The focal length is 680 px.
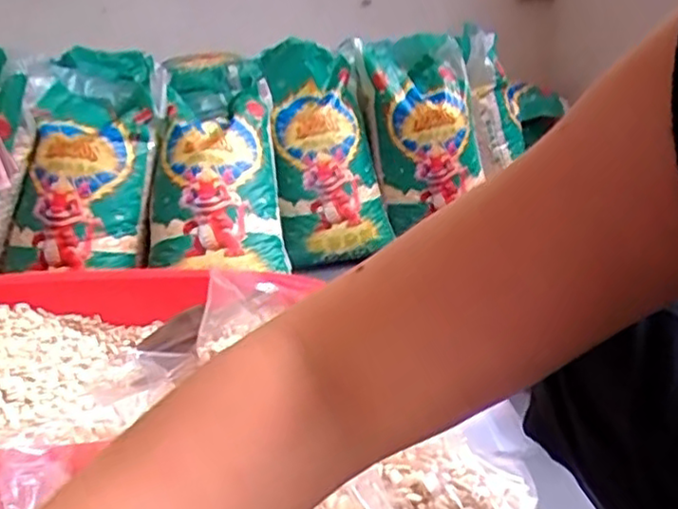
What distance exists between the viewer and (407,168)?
6.477 feet

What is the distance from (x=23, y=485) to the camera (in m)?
0.537

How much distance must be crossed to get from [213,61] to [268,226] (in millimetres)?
1060

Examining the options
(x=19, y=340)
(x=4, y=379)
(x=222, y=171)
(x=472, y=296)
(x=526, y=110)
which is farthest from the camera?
(x=526, y=110)

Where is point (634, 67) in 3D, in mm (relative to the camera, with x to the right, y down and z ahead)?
(111, -70, 257)

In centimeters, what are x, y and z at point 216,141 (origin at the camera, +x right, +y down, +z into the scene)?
(-30.6, -28.0, 170.1)

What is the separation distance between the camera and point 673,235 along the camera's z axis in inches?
9.48

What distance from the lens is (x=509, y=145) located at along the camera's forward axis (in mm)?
2178

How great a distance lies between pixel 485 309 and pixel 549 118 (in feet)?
8.342

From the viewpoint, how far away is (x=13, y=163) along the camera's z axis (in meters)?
1.644

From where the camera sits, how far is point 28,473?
1.768 feet

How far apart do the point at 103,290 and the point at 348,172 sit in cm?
88.0

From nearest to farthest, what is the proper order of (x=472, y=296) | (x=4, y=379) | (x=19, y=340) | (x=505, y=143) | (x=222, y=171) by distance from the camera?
(x=472, y=296) → (x=4, y=379) → (x=19, y=340) → (x=222, y=171) → (x=505, y=143)

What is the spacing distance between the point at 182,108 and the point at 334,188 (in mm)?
463

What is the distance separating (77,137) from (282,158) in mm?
522

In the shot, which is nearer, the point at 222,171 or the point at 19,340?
the point at 19,340

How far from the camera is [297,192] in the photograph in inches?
73.98

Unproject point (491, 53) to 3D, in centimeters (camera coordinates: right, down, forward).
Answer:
(46.4, -61.2, 208.0)

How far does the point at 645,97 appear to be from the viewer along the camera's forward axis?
9.78 inches

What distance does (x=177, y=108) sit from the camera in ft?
6.006

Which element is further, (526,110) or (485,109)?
(526,110)

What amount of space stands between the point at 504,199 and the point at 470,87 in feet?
6.145

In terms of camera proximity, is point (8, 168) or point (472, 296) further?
point (8, 168)
